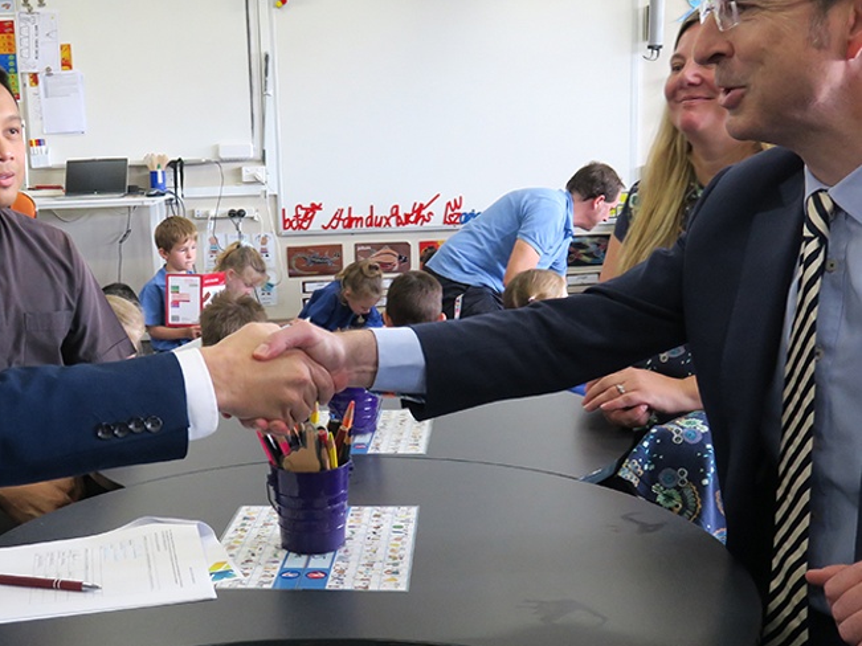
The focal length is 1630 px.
A grasp on the purple pencil cup at 310,508 requires a jaw opening of about 0.3ft.
Along the camera's viewing axis, the purple pencil cup at 310,508 is 5.9ft out.
From the camera's viewpoint, the farther of the white paper document at 85,557 and the student desk in background at 452,437 is the student desk in background.
